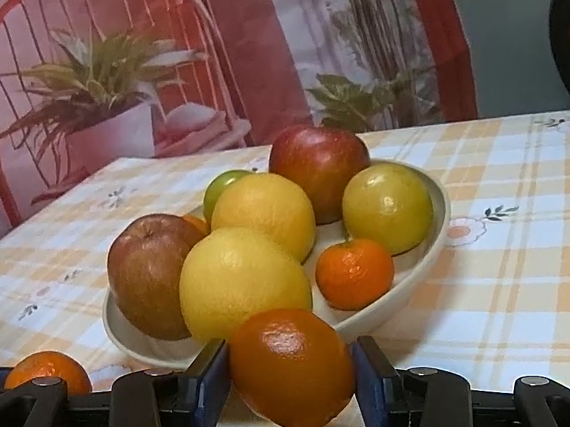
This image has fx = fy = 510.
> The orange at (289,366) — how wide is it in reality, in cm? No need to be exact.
3 cm.
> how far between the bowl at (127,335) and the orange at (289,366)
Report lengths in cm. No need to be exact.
15 cm.
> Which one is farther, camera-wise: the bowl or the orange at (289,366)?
The bowl.
